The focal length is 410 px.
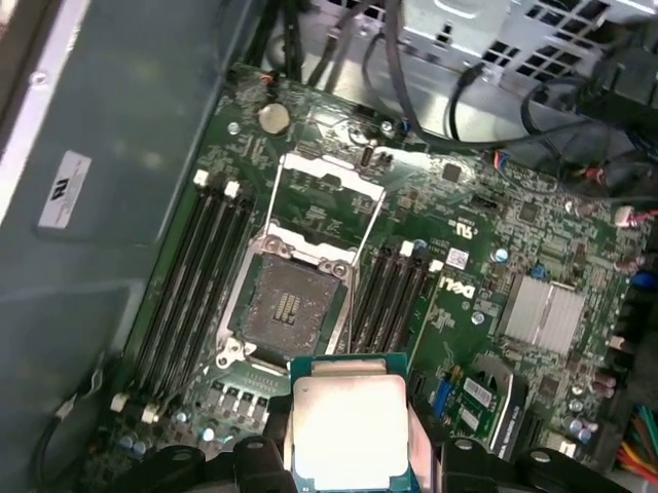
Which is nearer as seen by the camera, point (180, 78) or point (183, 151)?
point (180, 78)

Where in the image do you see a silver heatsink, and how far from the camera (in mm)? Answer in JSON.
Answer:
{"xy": [542, 313], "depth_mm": 257}

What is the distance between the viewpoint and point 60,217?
0.517 ft

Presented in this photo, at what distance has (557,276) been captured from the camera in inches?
10.74

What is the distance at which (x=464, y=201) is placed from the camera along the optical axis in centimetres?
27.3

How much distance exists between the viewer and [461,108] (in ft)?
0.948

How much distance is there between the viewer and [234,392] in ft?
0.864

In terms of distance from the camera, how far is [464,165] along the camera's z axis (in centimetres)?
27.4

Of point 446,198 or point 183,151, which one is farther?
point 446,198

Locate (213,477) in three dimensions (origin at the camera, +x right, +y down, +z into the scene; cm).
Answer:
(-2.8, 5.5, 9.9)

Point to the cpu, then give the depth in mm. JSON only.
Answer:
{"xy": [350, 425], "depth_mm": 151}

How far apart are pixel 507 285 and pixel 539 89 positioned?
14.2 centimetres

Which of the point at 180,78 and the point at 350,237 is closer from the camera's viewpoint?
the point at 180,78

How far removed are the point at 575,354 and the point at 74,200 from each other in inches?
11.85

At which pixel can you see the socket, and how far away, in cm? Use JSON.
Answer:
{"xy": [289, 302], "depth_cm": 26.6}

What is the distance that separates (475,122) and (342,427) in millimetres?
231

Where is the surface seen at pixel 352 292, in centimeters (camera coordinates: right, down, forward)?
(1.6, 2.7, 26.5)

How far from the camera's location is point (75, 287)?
0.187m

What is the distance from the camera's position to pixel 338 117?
0.893 feet

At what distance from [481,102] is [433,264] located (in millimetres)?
129
